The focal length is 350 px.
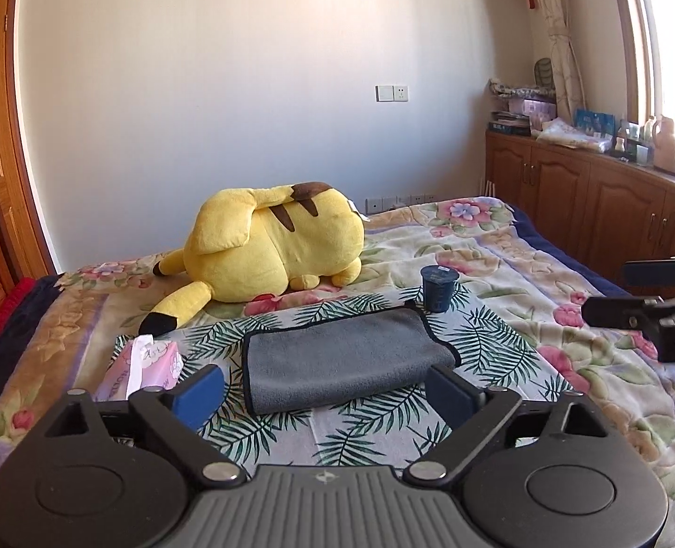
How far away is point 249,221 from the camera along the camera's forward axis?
0.67m

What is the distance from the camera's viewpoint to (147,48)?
1193 millimetres

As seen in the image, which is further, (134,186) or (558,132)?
(134,186)

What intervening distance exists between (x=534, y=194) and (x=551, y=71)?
81.2 cm

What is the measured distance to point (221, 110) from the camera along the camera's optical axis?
1441 mm

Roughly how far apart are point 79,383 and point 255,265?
1.331 ft

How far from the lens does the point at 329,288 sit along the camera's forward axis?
75.2 cm

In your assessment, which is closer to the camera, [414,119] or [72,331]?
[72,331]

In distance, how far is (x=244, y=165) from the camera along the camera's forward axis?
1.59 m

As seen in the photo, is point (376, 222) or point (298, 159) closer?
point (376, 222)

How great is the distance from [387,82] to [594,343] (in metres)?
1.53

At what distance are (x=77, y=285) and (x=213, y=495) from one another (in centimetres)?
93.9

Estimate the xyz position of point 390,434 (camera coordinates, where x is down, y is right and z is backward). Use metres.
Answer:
(0.187, 0.063, -0.376)

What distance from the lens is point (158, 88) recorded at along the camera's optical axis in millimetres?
1302

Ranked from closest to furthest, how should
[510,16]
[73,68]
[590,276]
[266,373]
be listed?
[266,373], [590,276], [73,68], [510,16]

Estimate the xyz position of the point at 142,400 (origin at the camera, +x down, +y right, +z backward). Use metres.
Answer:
(0.035, -0.055, -0.083)

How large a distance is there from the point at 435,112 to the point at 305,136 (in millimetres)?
712

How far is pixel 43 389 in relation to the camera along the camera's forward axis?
1.359 feet

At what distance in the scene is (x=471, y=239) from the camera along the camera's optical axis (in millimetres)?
923

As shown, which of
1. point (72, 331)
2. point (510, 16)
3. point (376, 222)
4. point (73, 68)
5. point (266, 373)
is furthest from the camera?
point (510, 16)

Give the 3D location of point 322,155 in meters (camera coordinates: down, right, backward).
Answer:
(-0.588, -0.071, -1.658)

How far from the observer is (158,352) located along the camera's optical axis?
1.450 feet

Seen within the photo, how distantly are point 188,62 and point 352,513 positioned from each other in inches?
68.77
